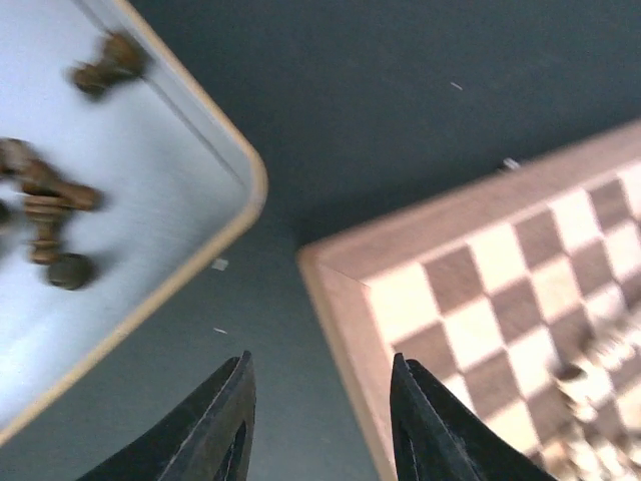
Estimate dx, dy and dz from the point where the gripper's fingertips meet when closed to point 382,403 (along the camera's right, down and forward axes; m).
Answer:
(0.027, 0.042, 0.089)

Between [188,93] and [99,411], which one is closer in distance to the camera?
[188,93]

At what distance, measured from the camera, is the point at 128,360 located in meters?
0.175

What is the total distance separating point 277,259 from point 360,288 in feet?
0.144

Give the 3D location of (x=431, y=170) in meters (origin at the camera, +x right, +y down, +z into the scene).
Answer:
(0.063, -0.042, 0.228)

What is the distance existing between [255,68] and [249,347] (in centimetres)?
14.0

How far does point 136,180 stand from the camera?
7.00 inches

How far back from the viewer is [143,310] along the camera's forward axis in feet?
0.576

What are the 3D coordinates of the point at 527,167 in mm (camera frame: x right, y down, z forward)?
(116, -42, 221)

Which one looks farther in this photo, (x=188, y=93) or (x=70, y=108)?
(x=70, y=108)

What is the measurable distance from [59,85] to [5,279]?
0.282ft

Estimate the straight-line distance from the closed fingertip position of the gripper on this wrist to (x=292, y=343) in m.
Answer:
0.104

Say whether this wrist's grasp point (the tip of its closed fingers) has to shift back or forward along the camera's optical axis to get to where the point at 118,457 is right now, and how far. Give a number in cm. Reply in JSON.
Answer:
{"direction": "back", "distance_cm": 4.3}

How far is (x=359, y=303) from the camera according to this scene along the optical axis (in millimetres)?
184

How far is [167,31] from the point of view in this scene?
0.617ft

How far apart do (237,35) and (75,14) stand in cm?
7.2

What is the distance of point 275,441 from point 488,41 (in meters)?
0.265

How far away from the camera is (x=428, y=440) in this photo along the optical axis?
0.065m

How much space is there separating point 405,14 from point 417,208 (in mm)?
121

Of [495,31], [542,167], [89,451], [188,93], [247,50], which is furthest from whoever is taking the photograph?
[495,31]

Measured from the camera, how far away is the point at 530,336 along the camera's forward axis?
0.700 ft

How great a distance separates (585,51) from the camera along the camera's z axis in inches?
10.76

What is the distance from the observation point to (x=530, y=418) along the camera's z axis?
0.210m

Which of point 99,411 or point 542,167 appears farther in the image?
point 542,167

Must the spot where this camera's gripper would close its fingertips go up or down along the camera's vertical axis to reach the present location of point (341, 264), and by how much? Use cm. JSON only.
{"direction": "up", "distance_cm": 2.3}

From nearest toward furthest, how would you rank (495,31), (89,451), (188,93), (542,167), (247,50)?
(188,93), (89,451), (247,50), (542,167), (495,31)

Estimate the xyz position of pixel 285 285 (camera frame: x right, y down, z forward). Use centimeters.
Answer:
(-1.8, 2.1, 19.8)
